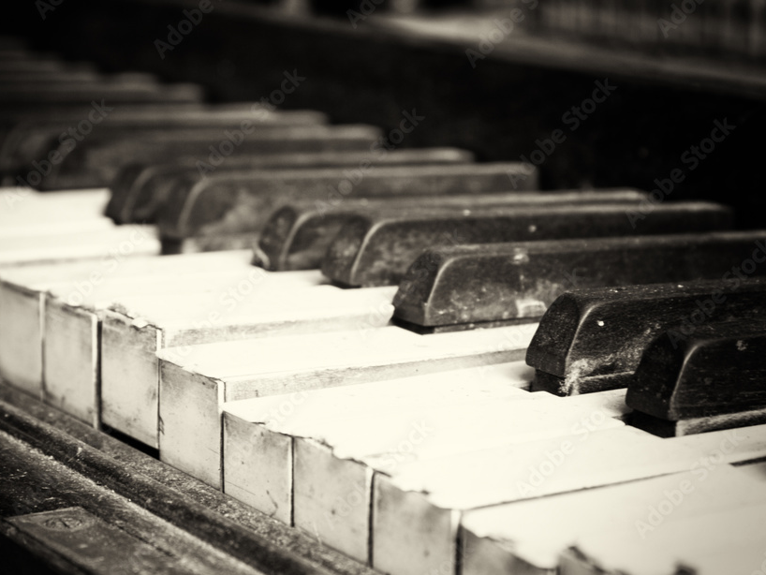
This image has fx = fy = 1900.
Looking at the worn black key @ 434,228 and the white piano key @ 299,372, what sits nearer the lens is the white piano key.
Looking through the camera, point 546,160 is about 45.0 cm away.
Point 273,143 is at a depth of 48.2 cm.
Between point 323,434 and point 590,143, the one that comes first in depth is point 323,434.
